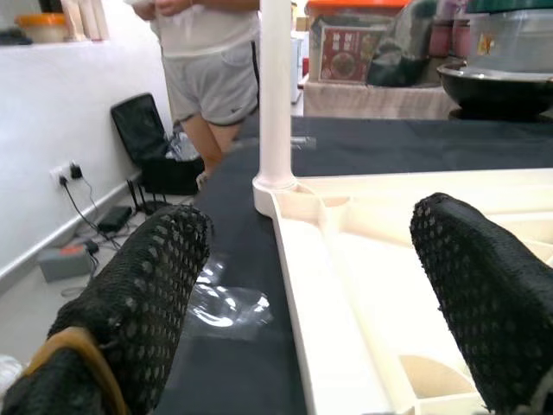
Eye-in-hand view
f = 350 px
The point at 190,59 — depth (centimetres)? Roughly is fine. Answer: 113 centimetres
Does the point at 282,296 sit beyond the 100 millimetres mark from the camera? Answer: yes
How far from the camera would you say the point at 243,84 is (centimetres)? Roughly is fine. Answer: 116 centimetres
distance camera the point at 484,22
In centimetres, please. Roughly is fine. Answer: 98 centimetres
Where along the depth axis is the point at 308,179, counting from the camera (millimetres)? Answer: 429 millimetres
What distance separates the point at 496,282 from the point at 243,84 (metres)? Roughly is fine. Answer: 1.18 metres
